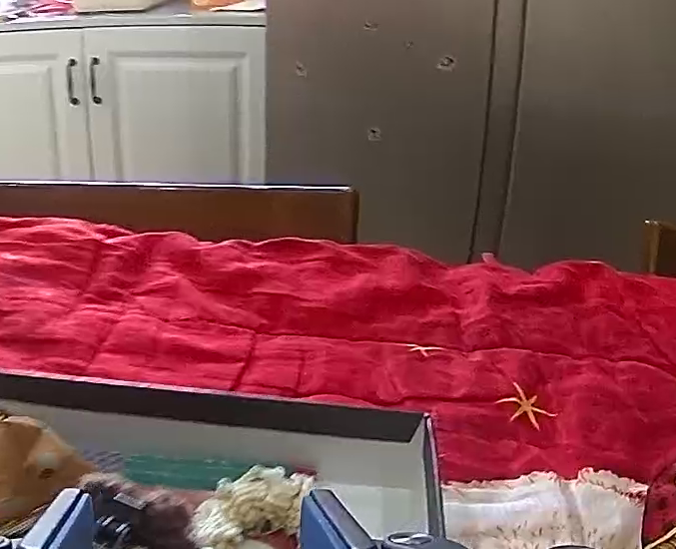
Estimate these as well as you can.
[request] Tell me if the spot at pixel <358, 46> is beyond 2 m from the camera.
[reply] no
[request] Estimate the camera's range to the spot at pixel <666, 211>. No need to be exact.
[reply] 1.3 m
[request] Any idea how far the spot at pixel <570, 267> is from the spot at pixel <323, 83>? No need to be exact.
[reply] 0.9 m
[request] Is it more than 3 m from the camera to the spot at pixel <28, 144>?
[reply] no
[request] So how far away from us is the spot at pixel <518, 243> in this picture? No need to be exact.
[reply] 1.4 m
